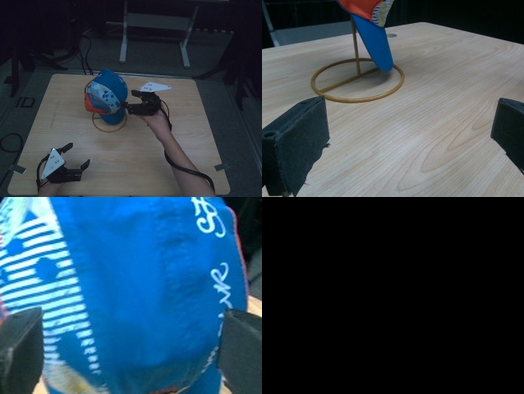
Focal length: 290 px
(1) Which object has the greater depth, the cap located at (134, 276) or the surface at (28, 315)?
Solution: The cap located at (134, 276)
(2) Tell me the distance from the camera to the surface at (239, 286).
Solution: ~14.9 centimetres
(3) Distance, the surface at (54, 313) to the cap located at (134, 276)?
Solution: ~4.0 centimetres
(4) I wonder if the surface at (29, 355) is further away from the camera than the surface at (135, 296). Reply YES or NO.
Solution: NO
(5) Check whether the distance from the camera to the surface at (54, 313) is below 5 centimetres. Reply YES or NO.
Solution: NO
(6) Find the distance between the surface at (29, 355) and the surface at (111, 361).
Solution: ~5.6 centimetres
